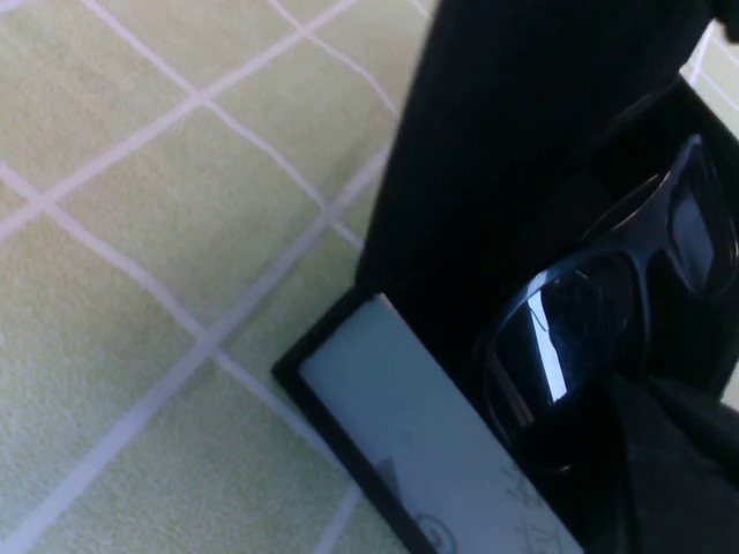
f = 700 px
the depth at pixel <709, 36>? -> About 33.6 centimeters
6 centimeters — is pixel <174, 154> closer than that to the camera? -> No
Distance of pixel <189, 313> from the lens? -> About 13.1 centimeters
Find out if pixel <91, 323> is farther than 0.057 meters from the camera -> Yes
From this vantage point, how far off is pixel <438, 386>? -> About 11.5 centimeters
